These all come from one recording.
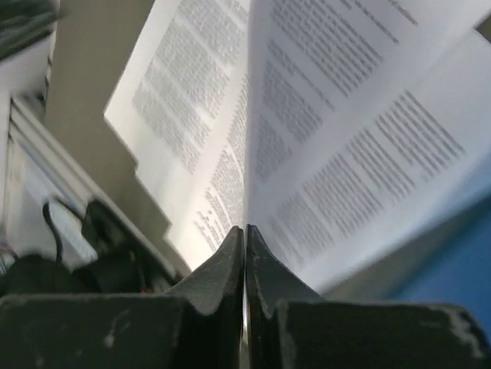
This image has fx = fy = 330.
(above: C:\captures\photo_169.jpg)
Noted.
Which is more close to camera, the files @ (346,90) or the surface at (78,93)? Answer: files @ (346,90)
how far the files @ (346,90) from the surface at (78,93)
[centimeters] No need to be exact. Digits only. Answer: 31
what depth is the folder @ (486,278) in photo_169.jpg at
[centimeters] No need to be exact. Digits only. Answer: 21
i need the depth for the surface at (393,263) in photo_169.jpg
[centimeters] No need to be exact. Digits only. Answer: 24
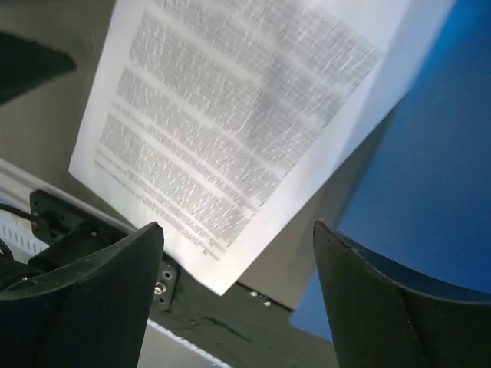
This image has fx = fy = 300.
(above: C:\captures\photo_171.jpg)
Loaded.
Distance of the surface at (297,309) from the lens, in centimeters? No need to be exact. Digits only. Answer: 23
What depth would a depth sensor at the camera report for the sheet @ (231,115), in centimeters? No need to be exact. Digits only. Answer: 23
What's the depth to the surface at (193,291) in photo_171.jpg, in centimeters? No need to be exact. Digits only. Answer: 32
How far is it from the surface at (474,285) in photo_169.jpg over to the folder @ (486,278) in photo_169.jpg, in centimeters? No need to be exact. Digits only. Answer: 1
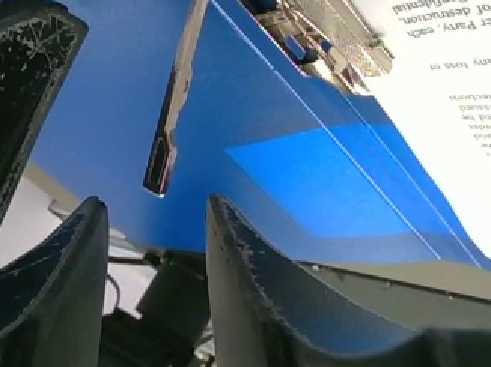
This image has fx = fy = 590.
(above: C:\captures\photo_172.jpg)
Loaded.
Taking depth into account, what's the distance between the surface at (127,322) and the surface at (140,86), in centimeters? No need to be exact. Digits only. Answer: 29
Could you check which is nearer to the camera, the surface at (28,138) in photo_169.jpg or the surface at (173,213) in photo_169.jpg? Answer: surface at (173,213) in photo_169.jpg
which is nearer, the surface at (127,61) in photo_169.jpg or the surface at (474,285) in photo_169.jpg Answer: surface at (474,285) in photo_169.jpg
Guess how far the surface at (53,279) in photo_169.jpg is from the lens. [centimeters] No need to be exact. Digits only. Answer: 31
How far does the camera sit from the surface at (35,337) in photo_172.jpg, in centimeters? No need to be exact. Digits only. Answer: 6
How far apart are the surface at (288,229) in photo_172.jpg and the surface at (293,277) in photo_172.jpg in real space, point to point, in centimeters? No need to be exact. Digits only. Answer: 22
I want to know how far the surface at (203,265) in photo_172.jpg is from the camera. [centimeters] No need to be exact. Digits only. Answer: 52
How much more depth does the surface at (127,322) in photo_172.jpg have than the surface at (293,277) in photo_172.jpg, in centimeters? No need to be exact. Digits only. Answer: 41
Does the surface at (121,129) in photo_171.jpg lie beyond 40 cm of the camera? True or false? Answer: False
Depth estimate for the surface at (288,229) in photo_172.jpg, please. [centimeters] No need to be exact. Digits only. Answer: 31
